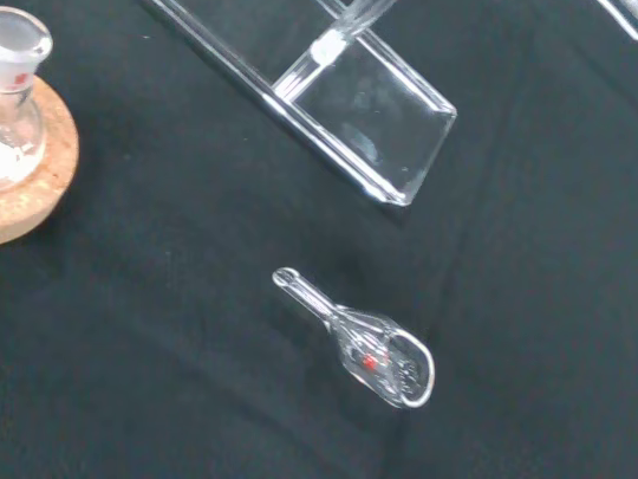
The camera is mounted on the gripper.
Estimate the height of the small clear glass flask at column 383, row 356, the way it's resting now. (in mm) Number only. 22
